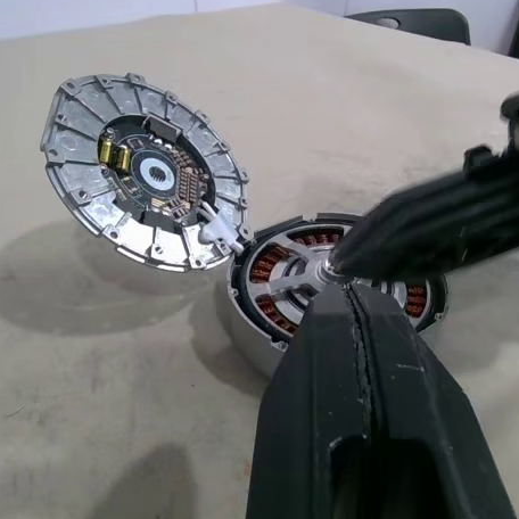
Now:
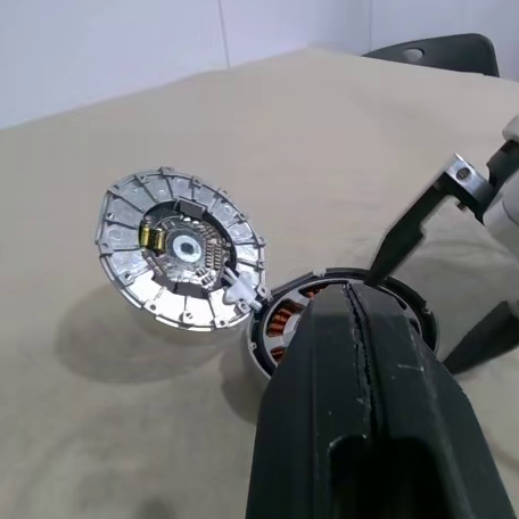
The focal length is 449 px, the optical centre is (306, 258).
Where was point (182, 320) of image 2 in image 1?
[150, 255]
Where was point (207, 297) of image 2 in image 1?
[180, 232]
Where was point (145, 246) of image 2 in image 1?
[105, 163]
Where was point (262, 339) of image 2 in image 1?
[245, 286]
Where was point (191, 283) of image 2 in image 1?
[162, 214]
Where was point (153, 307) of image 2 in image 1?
[114, 235]
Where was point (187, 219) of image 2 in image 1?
[158, 140]
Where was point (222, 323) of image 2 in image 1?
[198, 263]
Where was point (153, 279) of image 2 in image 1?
[114, 203]
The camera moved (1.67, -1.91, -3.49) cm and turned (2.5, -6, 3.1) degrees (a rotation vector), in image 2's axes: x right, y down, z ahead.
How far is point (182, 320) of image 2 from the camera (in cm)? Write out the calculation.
In image 1: (150, 255)
Lens distortion: small
Without the rotation = (150, 255) rotated by (-2.5, 6, -3.1) degrees = (201, 281)
Parallax in y = 281 - 320 = -39 px
Pixels from centre = 281 - 258 = 23 px
Depth = (focal length · move down - pixels from centre · move ahead) / parallax = (449 · (-1.91) - 23 · (-3.49)) / (-39) = (-857.59 - (-80.27)) / (-39) = -777.32 / (-39) = 19.9 cm
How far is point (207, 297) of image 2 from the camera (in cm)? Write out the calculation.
In image 1: (180, 232)
Lens distortion: small
Without the rotation = (180, 232) rotated by (-2.5, 6, -3.1) degrees = (229, 257)
Parallax in y = 257 - 297 = -40 px
Pixels from centre = 257 - 258 = -1 px
Depth = (focal length · move down - pixels from centre · move ahead) / parallax = (449 · (-1.91) - (-1) · (-3.49)) / (-40) = (-857.59 - 3.49) / (-40) = -861.08 / (-40) = 21.5 cm
